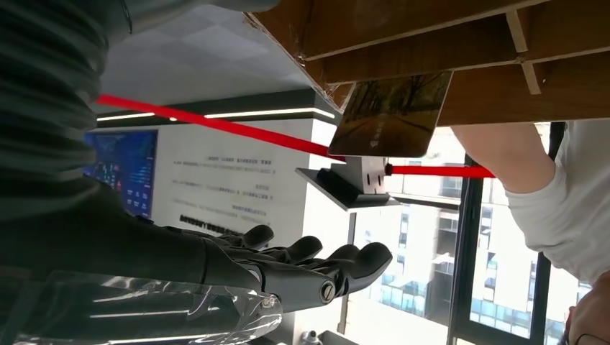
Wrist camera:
the surface at [322, 139] depth estimate = 11.5 ft
farther of the surface at [273, 185] and the surface at [342, 184] = The surface at [273, 185]
distance between the surface at [342, 184] and the surface at [322, 139] = 7.4 ft
the surface at [154, 146] depth value = 17.4 ft
deeper object, the surface at [177, 213] vs the surface at [511, 327] = The surface at [177, 213]
